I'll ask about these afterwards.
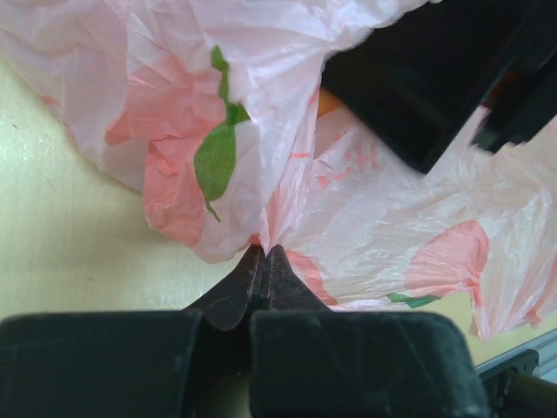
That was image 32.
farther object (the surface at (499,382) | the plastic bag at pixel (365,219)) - the surface at (499,382)
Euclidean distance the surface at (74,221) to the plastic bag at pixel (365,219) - 16 cm
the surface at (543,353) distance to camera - 52 cm
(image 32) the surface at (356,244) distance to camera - 20 cm
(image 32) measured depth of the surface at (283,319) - 3 cm
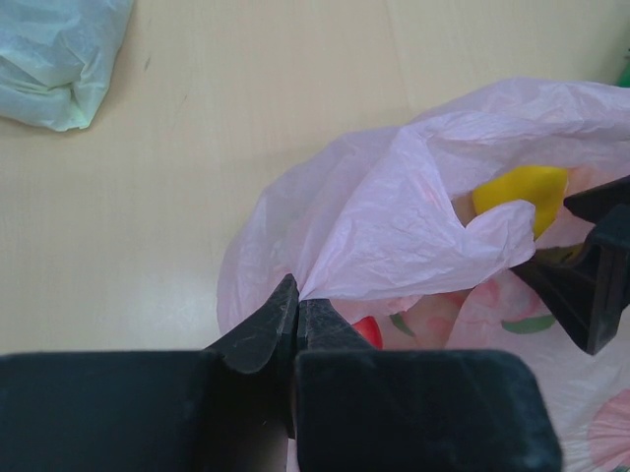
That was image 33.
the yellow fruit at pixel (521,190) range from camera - 29 cm
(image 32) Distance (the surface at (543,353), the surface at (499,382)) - 16 cm
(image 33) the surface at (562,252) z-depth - 21 cm
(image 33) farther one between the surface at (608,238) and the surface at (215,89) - the surface at (215,89)
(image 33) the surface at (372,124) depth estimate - 37 cm
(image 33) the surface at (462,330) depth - 29 cm
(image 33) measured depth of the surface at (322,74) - 38 cm
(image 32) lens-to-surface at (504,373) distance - 44 cm
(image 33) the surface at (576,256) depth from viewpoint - 19 cm
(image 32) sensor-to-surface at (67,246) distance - 17 cm
